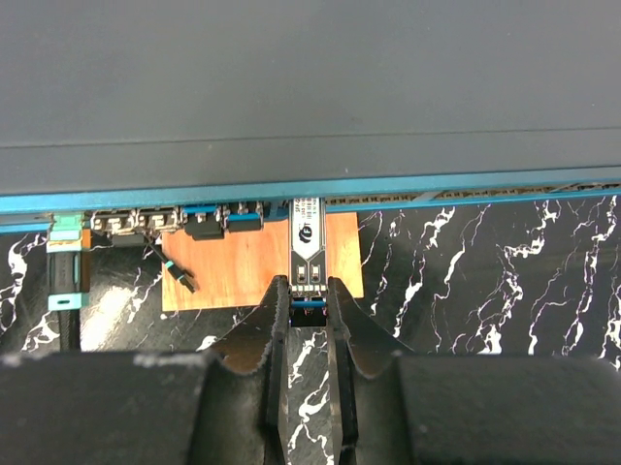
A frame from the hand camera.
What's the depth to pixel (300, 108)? About 5.3 inches.
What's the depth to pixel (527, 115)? About 5.8 inches.
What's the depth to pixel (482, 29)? About 5.9 inches.
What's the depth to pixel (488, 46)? About 5.9 inches.
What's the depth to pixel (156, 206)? About 5.0 inches.
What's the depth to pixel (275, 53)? About 5.3 inches.
